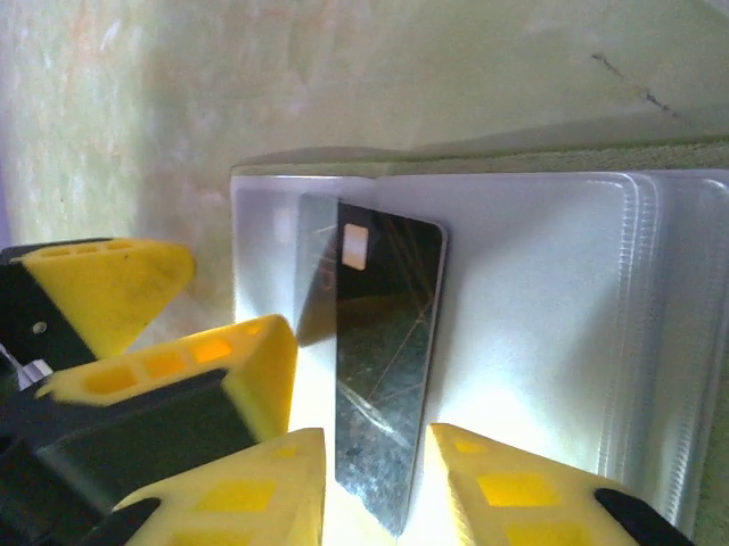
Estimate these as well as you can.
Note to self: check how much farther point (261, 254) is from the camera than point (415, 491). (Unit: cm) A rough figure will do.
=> Point (261, 254) is more remote from the camera than point (415, 491) by 4cm.
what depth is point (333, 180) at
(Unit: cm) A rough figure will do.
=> The camera is separated from point (333, 180) by 14cm.
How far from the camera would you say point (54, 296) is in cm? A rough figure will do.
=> Seen from the camera, point (54, 296) lies at a depth of 17cm.
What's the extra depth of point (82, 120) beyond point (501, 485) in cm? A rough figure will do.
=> The depth gap between point (501, 485) and the farther point (82, 120) is 20cm.
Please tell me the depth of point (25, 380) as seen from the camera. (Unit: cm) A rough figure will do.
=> Point (25, 380) appears at a camera distance of 17cm.
